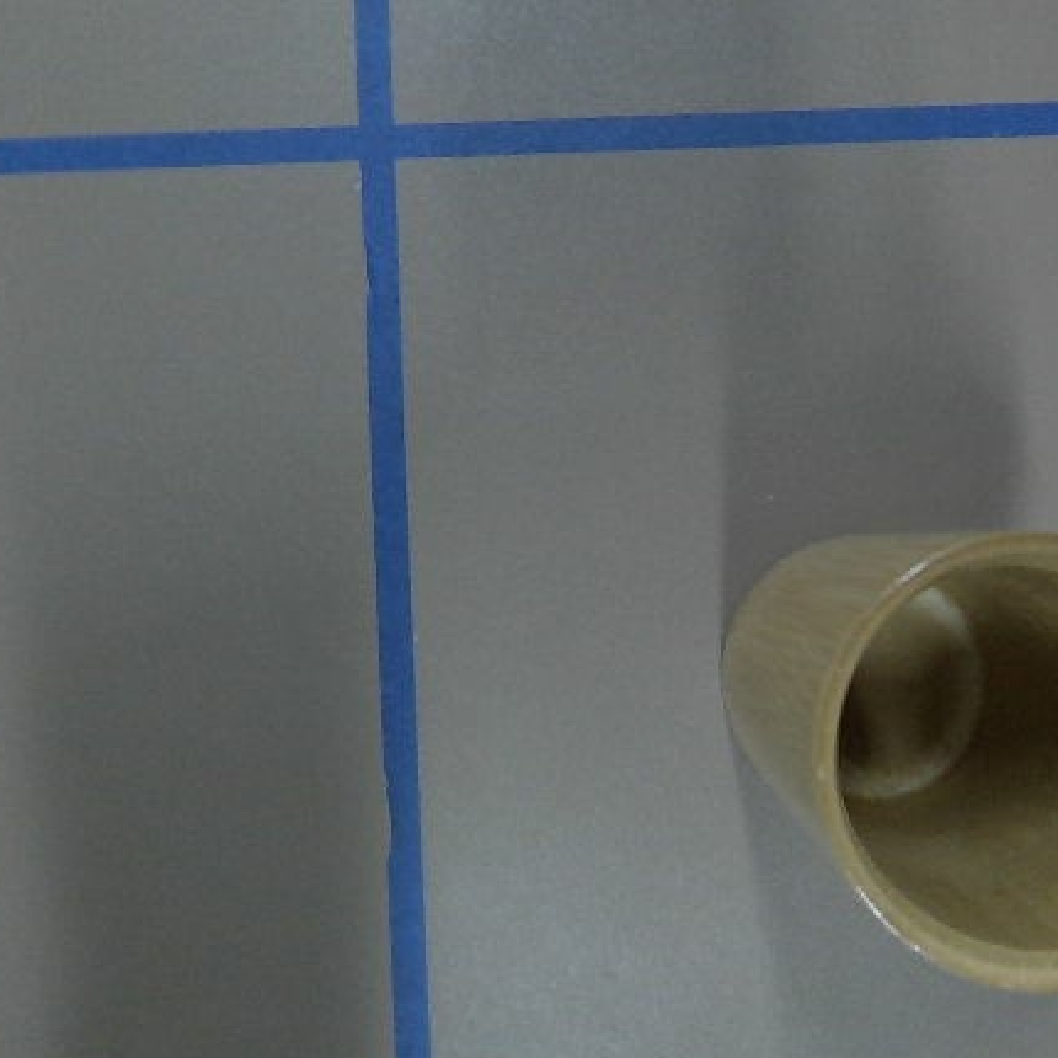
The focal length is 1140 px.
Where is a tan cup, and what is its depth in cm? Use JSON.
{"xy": [1010, 727], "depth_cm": 30.4}
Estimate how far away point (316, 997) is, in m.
0.326
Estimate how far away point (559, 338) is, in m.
0.332
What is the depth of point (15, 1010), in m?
0.322
